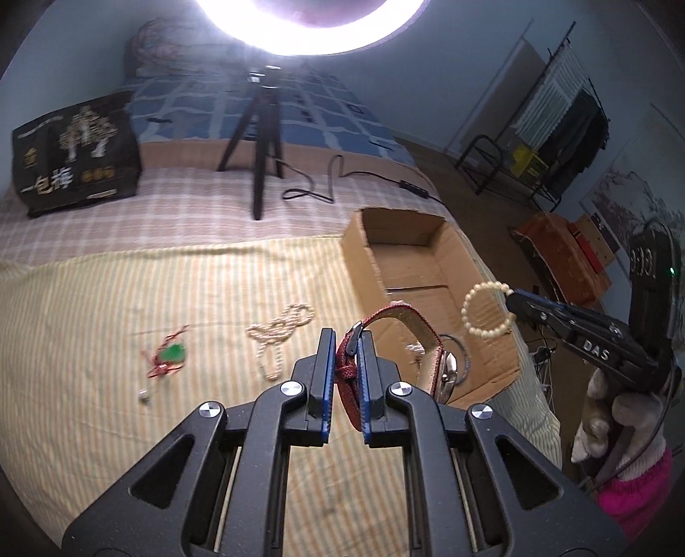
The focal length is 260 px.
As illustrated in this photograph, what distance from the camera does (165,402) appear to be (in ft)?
0.557

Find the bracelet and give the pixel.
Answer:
(485, 311)

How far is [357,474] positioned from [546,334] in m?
1.291

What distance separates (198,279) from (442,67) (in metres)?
1.895

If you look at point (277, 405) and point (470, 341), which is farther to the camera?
point (470, 341)

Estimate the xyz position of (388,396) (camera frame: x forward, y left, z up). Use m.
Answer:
(0.073, -0.014, -0.038)

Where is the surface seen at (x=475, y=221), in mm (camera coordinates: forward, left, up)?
(1371, -761, 282)

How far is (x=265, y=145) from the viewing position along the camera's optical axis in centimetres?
29.5

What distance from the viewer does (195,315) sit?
22.7 cm

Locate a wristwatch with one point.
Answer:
(410,343)

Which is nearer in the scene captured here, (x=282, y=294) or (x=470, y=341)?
(x=282, y=294)

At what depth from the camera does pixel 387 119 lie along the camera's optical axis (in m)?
1.597

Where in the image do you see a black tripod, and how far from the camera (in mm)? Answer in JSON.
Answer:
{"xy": [265, 142], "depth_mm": 293}

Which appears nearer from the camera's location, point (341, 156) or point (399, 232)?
point (399, 232)

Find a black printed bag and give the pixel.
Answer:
[77, 154]

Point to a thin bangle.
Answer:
(460, 356)

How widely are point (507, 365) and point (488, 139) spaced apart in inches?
69.30

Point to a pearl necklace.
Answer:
(280, 330)

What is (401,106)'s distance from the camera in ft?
5.004

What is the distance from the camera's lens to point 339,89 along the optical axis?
0.993 m

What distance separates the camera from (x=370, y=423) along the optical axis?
65 millimetres

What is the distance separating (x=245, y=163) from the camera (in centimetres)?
39.9

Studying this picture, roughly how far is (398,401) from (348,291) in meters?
0.245
